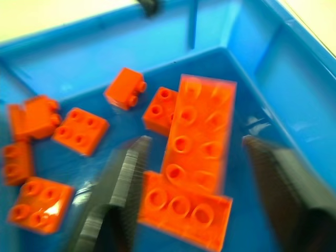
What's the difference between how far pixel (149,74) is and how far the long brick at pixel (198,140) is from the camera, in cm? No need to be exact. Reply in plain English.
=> Around 8 cm deeper.
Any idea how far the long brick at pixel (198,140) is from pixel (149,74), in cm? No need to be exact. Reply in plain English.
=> It's about 10 cm.
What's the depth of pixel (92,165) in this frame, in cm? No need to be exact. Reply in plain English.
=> It's roughly 16 cm from the lens.
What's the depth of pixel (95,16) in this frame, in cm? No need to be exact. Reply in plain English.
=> Maybe 14 cm.
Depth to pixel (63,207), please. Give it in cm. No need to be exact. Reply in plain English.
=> 14 cm or so.
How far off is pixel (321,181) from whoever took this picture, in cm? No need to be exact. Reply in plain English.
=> Pixel (321,181) sits about 6 cm away.
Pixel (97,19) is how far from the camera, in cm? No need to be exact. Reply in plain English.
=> Pixel (97,19) sits about 14 cm away.
